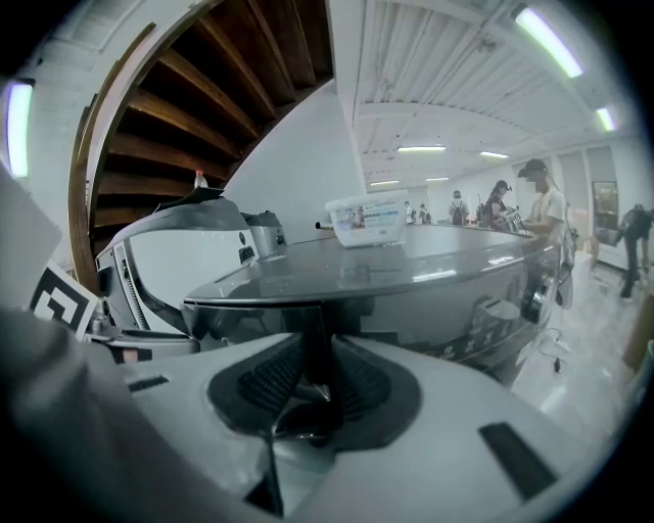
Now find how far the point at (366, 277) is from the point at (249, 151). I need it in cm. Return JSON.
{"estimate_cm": 175.5}
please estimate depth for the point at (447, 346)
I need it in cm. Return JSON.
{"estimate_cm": 10.7}
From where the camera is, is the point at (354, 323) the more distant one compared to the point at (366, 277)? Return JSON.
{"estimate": false}
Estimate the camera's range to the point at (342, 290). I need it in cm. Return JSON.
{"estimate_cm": 12.4}
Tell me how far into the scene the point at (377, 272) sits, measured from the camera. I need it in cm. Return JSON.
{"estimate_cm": 15.2}
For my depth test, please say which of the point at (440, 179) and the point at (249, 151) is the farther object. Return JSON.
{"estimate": "point at (440, 179)"}
